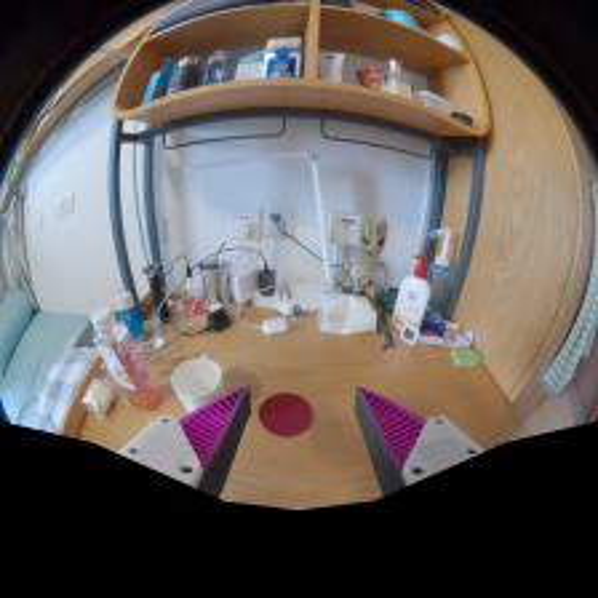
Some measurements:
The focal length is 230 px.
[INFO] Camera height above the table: 33.3 cm
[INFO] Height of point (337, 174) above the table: 34.7 cm
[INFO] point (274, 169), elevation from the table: 35.2 cm
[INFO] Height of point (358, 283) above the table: 7.6 cm
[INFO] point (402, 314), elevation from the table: 4.9 cm
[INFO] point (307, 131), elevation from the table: 46.2 cm
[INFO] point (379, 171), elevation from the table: 37.0 cm
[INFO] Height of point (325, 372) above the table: 0.0 cm
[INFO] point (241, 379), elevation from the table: 0.0 cm
